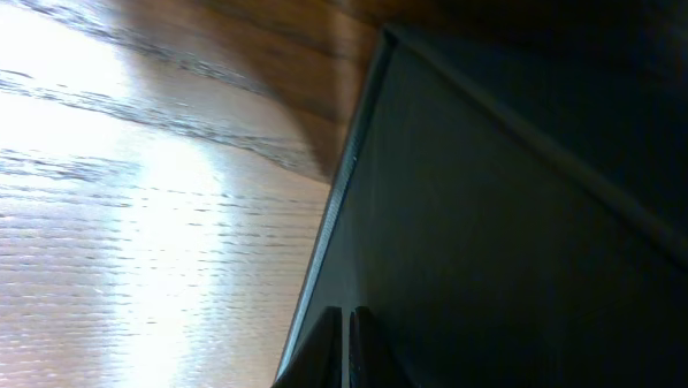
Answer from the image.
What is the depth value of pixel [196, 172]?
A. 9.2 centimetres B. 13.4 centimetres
A
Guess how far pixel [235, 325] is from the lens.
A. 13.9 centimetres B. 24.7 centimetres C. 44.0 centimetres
A
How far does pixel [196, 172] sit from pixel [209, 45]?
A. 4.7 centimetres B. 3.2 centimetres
B
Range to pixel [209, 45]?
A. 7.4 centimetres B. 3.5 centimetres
A
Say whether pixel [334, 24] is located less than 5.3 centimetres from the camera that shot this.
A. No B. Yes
A
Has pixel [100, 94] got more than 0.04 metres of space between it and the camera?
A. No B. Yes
B
